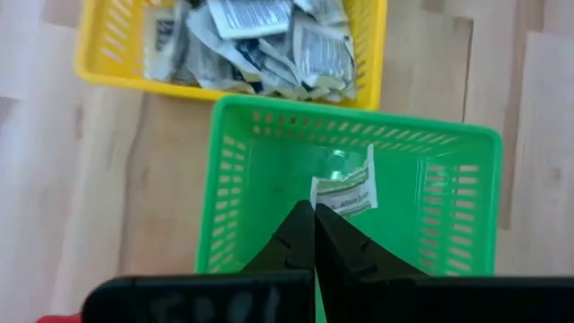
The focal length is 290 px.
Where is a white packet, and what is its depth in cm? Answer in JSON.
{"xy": [247, 18], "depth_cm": 15.0}
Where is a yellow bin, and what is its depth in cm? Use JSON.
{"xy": [110, 44], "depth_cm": 15.9}
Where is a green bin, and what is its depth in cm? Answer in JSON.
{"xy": [283, 142], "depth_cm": 20.0}
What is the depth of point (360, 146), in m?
0.198
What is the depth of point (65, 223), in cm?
18.9
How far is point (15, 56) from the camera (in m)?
0.193
